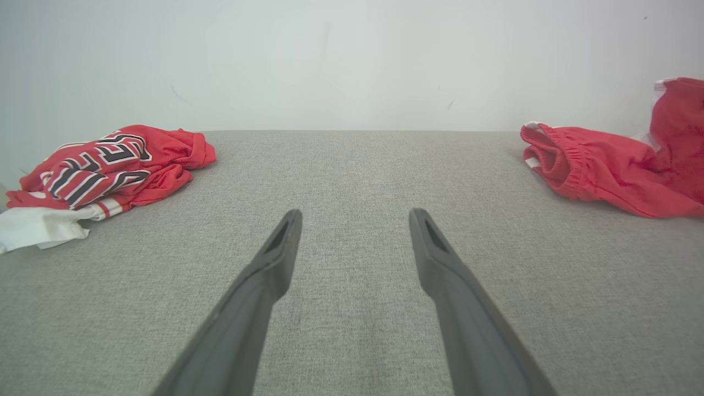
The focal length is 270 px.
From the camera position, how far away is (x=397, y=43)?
520 mm

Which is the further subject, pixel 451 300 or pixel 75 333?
pixel 75 333

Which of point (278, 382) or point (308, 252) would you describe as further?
point (308, 252)

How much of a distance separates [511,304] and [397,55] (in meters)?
0.515

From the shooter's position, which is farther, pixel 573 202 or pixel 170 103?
pixel 170 103

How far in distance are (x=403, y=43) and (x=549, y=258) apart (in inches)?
19.06

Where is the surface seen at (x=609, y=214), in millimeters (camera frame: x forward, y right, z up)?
(263, 262, -3)

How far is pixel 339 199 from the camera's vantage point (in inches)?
10.69

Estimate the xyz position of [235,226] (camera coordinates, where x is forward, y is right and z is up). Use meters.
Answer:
(0.242, -0.107, -0.015)

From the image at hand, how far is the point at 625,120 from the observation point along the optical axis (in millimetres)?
628

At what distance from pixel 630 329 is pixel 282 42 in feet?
2.054

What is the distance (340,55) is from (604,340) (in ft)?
1.870

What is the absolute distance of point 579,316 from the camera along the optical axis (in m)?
0.185

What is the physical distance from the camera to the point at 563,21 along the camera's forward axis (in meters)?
0.506

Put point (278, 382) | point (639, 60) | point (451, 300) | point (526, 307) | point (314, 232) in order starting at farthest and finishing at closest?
point (639, 60) > point (314, 232) > point (526, 307) > point (278, 382) > point (451, 300)

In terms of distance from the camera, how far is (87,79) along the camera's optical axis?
20.47 inches

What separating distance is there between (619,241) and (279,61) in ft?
1.941

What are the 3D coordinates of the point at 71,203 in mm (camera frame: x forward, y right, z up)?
(225, -251, 6)

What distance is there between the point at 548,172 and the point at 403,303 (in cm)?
22.9

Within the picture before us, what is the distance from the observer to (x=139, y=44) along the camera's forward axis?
49.4 cm

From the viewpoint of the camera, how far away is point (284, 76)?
545 millimetres

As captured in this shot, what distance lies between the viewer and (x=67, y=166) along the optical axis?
0.715 feet

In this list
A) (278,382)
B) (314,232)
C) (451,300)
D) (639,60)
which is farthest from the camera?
(639,60)
